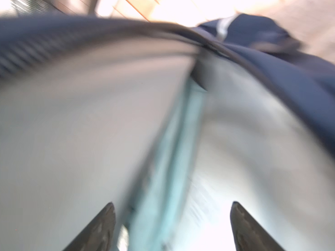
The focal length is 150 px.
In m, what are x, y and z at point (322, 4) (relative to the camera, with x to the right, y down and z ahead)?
(0.219, -0.159, 0.204)

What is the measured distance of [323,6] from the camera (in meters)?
0.203

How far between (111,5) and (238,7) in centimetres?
34.5

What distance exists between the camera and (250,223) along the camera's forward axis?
7.3 centimetres

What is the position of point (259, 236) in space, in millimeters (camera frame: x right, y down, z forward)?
(40, 46, 66)

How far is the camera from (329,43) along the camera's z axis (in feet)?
0.598

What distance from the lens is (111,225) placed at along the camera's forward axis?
0.089 meters

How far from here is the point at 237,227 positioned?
0.276ft

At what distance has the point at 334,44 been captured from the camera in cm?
17.9

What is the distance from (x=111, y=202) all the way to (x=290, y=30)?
33.4 cm

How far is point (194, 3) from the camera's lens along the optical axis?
0.352 m

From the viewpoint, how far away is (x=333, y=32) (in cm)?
18.3

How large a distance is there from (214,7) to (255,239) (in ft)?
1.358

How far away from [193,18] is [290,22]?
0.726 feet

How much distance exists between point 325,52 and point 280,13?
11.8cm

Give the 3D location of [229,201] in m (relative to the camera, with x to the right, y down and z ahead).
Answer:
(0.071, 0.080, 0.170)

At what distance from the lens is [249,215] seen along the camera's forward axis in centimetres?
7.7
